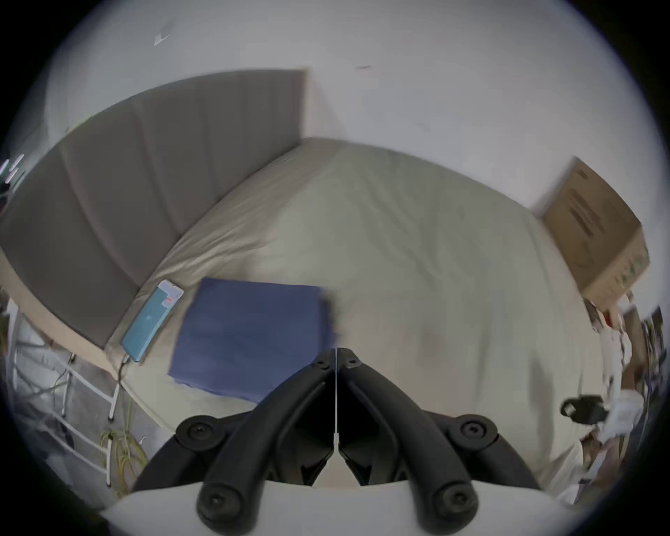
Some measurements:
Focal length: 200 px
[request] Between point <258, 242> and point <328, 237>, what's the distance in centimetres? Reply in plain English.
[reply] The actual distance between point <258, 242> and point <328, 237> is close to 15.2 cm.
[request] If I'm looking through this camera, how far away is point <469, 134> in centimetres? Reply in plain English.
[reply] Point <469, 134> appears at a camera distance of 65.8 cm.
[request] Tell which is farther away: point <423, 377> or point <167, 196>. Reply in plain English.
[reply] Between point <423, 377> and point <167, 196>, the one lying at greater depth is point <167, 196>.
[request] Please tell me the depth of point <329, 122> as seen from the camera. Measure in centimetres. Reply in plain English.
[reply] From the look of it, point <329, 122> is 82.4 cm from the camera.
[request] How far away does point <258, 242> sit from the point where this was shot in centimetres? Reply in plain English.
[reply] From where the picture was taken, point <258, 242> is about 40.0 cm away.
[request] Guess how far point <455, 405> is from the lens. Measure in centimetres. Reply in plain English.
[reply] From where the picture was taken, point <455, 405> is about 22.4 cm away.
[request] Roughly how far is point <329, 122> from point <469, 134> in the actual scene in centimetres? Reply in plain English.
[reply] The vector from point <329, 122> to point <469, 134> has a length of 69.7 cm.
